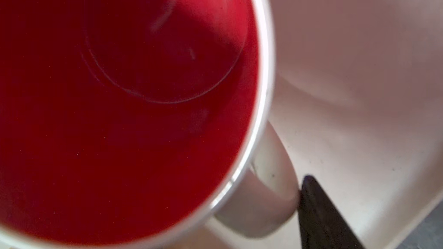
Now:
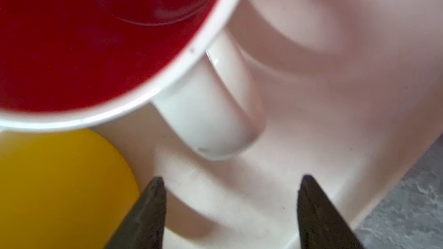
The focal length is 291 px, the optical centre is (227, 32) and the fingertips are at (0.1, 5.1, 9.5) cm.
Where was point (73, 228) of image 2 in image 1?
out of view
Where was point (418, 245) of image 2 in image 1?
out of view
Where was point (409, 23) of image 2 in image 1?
[395, 111]
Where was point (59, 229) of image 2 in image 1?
out of view
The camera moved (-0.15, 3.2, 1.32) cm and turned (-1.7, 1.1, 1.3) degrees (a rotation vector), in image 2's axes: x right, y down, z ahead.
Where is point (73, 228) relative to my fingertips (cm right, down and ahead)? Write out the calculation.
Match in image 1: out of view, so can't triangulate
Depth by eye ≈ 8.9 cm
Right of the camera ≈ -4.7 cm
Down from the camera ≈ 5.6 cm
Offset = (right, down, depth) - fingertips = (-4.7, 5.6, 8.9) - (0.1, 5.1, 9.5) = (-4.8, 0.5, -0.6) cm
If I closed now, would that point be between the fingertips? maybe
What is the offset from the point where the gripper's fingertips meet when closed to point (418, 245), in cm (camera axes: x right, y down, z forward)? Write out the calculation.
Match in image 1: out of view, so can't triangulate
Depth by eye ≈ 14.2 cm
Right of the camera ≈ 9.4 cm
Down from the camera ≈ 9.7 cm
Offset = (right, down, depth) - fingertips = (9.4, 9.7, 14.2) - (0.1, 5.1, 9.5) = (9.3, 4.6, 4.7) cm
If I closed now, would that point be between the fingertips? no
